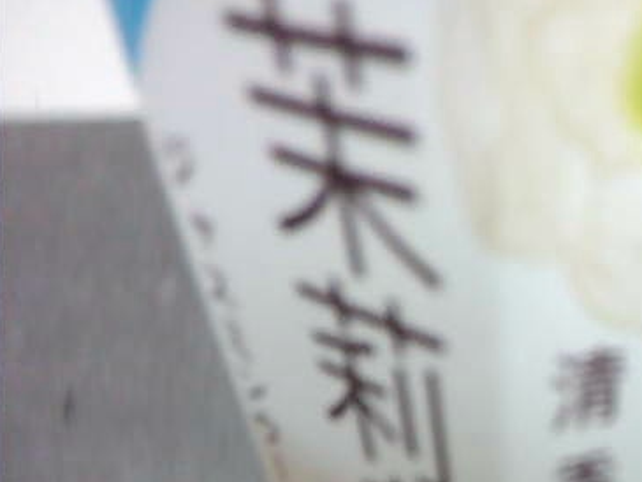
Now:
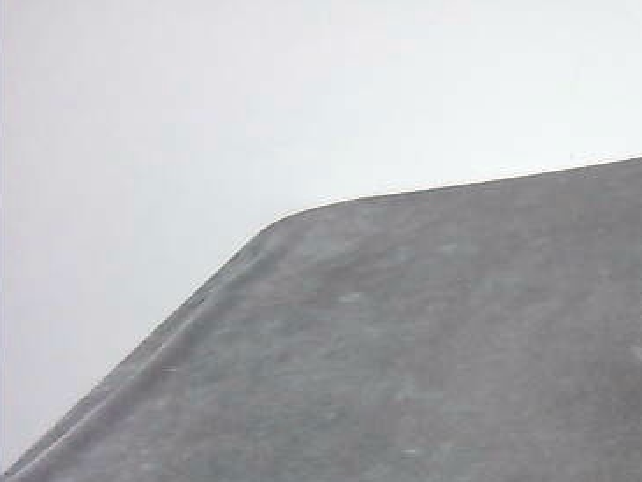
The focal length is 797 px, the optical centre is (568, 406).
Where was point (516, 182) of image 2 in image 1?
out of view
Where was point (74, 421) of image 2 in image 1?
out of view
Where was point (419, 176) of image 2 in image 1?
out of view
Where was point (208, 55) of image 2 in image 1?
out of view
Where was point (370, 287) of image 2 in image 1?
out of view
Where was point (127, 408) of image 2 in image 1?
out of view
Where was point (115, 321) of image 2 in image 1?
out of view
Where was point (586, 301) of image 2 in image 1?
out of view
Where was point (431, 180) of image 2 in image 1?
out of view
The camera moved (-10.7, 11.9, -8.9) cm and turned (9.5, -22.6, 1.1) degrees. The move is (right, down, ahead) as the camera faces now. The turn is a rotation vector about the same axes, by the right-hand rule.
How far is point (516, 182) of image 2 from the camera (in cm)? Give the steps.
Match in image 1: out of view, so can't triangulate
Estimated depth: about 69.0 cm
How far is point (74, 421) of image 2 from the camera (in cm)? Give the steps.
Match in image 1: out of view, so can't triangulate
Estimated depth: about 45.3 cm
